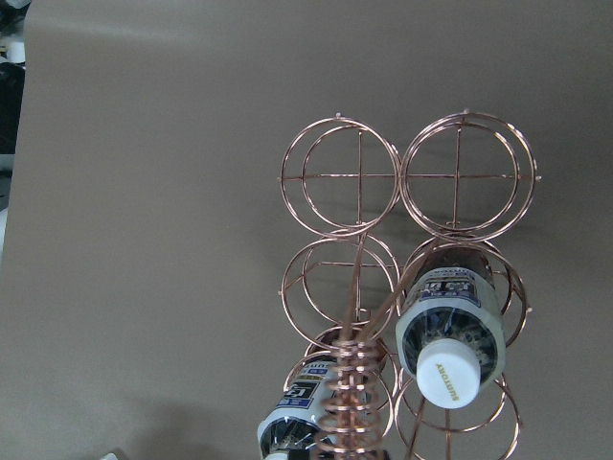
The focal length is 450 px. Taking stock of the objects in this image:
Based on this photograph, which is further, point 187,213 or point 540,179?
point 187,213

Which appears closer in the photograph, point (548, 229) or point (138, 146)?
point (548, 229)

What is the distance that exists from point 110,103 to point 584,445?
2.194 ft

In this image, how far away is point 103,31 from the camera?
546 millimetres

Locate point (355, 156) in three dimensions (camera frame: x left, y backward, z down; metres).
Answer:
(-0.055, -0.505, -0.086)

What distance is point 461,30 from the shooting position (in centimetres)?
48.3

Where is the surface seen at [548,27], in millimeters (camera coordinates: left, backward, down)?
(-256, -470, -218)

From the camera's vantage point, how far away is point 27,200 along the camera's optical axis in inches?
22.41

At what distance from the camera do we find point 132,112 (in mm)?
543

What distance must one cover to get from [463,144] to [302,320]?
268 millimetres

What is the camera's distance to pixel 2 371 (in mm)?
584

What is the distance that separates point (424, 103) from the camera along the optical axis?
491 millimetres

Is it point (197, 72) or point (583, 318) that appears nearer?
point (583, 318)

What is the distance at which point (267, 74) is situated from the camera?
516mm

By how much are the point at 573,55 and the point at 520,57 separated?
0.173ft

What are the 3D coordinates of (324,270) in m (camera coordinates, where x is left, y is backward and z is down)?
(-0.020, -0.515, 0.044)

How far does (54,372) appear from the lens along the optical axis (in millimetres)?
572

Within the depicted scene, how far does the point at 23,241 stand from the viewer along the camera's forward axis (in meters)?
0.572

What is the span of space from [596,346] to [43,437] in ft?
2.218

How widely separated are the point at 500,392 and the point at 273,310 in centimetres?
26.9

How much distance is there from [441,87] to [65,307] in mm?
526
